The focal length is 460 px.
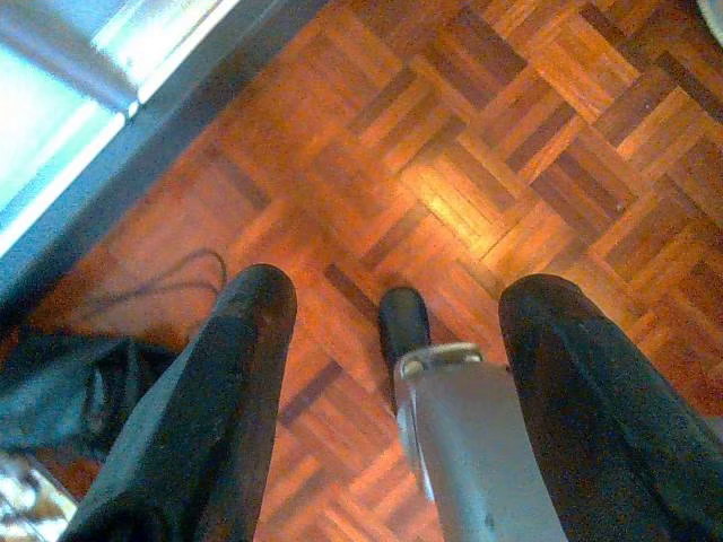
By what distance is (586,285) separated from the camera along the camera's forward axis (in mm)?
663

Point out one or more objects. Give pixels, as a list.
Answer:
- thin dark cable [158,282]

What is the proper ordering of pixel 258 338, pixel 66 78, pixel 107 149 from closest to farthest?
pixel 258 338
pixel 66 78
pixel 107 149

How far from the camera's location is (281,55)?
658mm

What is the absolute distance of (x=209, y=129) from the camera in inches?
26.24

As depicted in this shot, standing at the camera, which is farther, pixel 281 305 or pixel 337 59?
pixel 337 59

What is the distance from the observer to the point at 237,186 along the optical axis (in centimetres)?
66.7

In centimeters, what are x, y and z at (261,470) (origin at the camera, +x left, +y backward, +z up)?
(1.7, -7.6, -3.3)

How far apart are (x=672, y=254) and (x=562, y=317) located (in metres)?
0.713

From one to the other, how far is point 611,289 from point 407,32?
473 mm

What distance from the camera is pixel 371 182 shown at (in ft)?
2.175

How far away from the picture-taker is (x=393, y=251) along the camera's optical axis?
0.663 meters

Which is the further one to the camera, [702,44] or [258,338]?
[702,44]

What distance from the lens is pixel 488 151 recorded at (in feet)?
2.160

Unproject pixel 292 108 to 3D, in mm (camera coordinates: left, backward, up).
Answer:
(105, -661, 231)

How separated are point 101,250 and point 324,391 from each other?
39.0 cm

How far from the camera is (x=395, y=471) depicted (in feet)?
2.182

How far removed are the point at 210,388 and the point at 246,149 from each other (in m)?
0.651
